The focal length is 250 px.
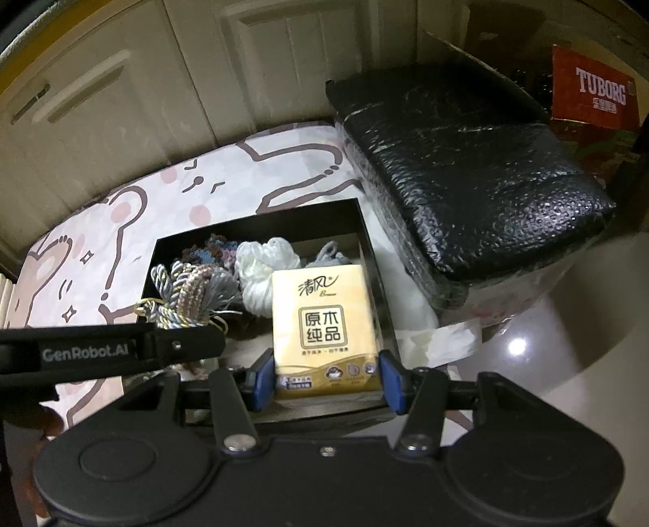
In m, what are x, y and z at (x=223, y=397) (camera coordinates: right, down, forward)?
(-0.034, 0.040, 0.075)

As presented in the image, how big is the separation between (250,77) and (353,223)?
0.303 meters

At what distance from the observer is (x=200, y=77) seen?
278 mm

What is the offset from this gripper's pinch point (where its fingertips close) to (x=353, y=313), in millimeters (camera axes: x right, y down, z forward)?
(12, -18, 2)

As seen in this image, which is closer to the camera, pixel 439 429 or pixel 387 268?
pixel 439 429

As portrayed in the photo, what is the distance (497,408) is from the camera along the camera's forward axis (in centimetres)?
6.3

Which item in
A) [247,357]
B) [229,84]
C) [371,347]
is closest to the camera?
[371,347]

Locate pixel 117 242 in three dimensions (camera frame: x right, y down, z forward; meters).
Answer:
(-0.335, -0.056, 0.309)

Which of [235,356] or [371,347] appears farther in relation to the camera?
[235,356]

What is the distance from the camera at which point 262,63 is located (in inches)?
10.99

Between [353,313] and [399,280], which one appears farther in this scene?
[399,280]

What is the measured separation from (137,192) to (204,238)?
280mm

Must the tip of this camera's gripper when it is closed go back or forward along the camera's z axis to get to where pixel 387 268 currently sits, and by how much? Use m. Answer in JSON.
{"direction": "forward", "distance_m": 0.102}

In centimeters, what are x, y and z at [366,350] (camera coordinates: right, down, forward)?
(1.9, 3.6, 12.2)

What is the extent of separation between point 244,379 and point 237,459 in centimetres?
5.3

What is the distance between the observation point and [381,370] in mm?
117

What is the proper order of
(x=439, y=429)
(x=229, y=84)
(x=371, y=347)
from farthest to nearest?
1. (x=229, y=84)
2. (x=371, y=347)
3. (x=439, y=429)

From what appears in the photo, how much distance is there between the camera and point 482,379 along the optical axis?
8.0 centimetres

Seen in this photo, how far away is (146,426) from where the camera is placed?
0.051 m

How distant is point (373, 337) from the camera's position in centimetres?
12.6

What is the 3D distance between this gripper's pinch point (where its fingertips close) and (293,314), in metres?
0.025

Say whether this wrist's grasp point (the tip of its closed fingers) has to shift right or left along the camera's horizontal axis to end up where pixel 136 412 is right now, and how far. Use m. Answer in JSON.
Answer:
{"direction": "left", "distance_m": 0.060}

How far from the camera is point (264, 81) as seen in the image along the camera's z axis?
12.13 inches

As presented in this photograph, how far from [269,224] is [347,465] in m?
0.218

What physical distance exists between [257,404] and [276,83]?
0.422m

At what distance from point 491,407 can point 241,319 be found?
0.631 feet

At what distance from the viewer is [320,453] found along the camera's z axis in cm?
5.2
